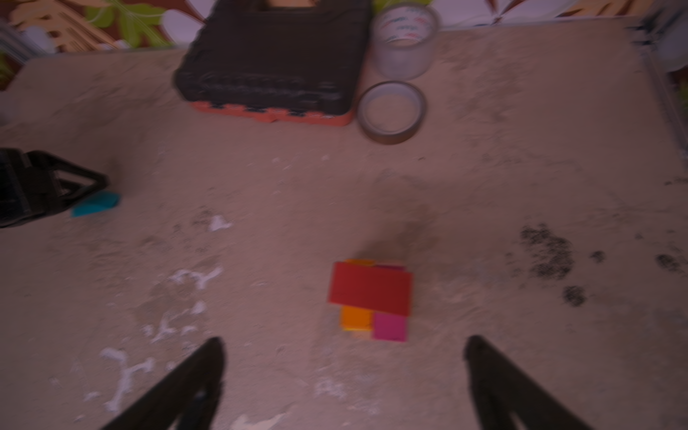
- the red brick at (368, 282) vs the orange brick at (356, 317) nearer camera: The red brick.
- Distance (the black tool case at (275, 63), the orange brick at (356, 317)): 31.5 cm.
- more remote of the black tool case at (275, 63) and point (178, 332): The black tool case at (275, 63).
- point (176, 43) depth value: 50.4 cm.
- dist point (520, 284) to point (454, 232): 7.8 cm.
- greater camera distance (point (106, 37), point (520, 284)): Point (106, 37).
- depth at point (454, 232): 27.5 cm.
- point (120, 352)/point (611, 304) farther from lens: Point (120, 352).
